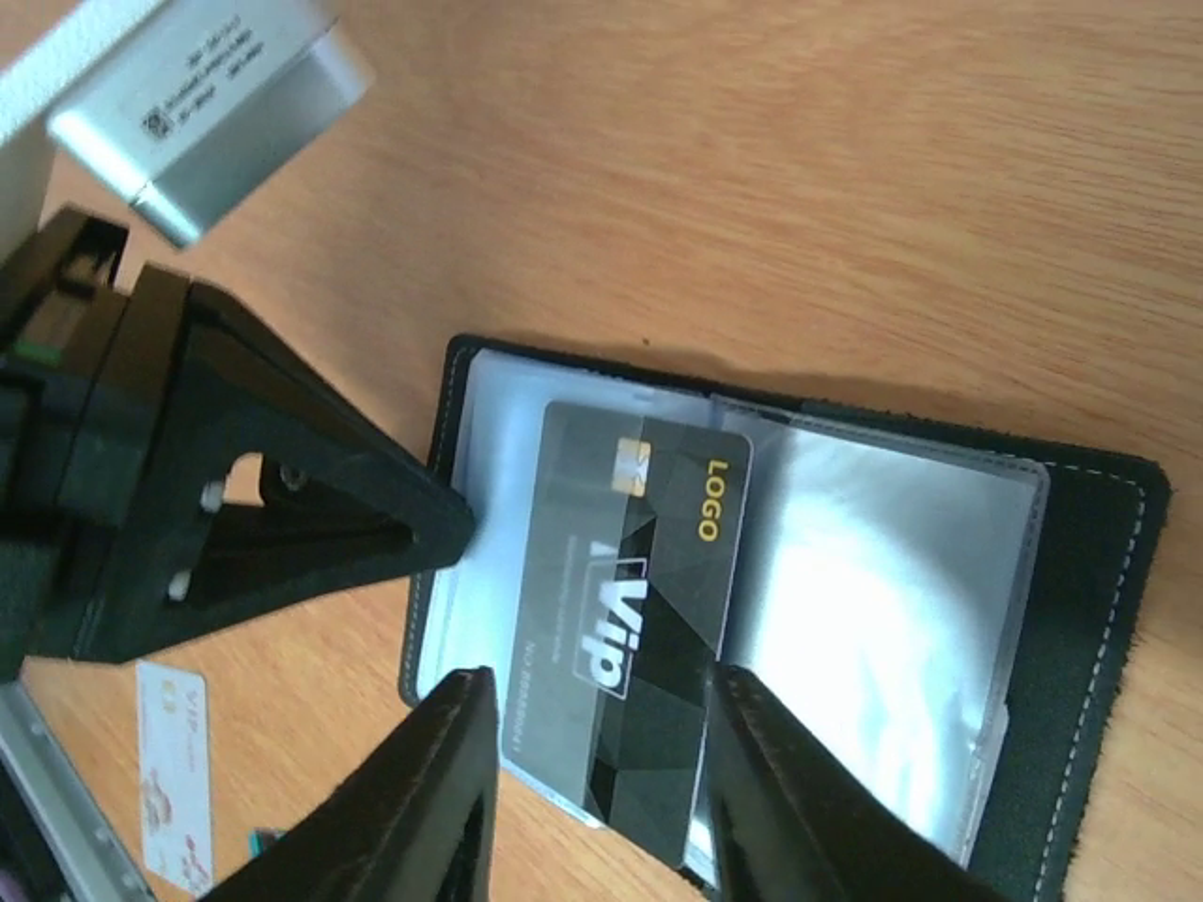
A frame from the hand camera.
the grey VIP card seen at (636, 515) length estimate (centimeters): 8.5
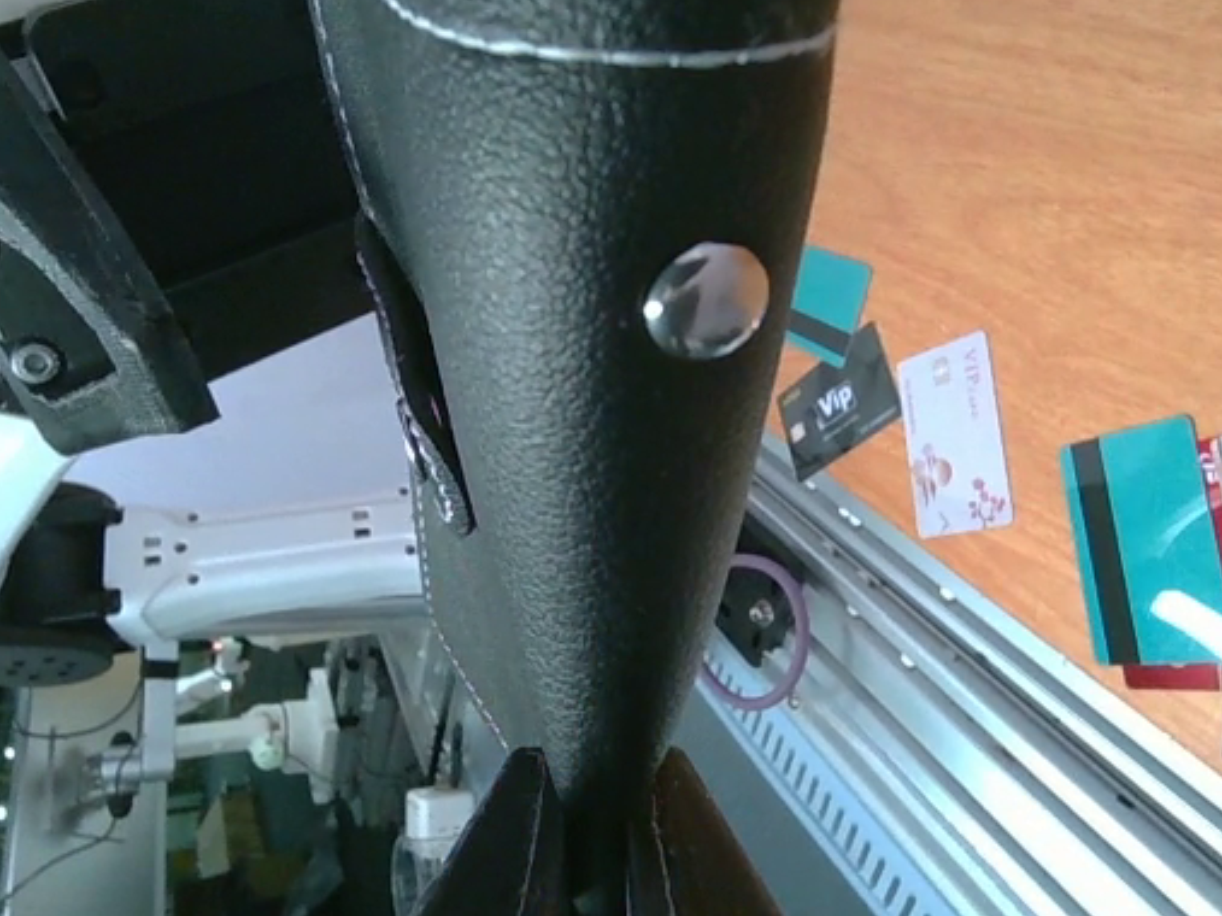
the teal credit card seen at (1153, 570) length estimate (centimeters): 8.6
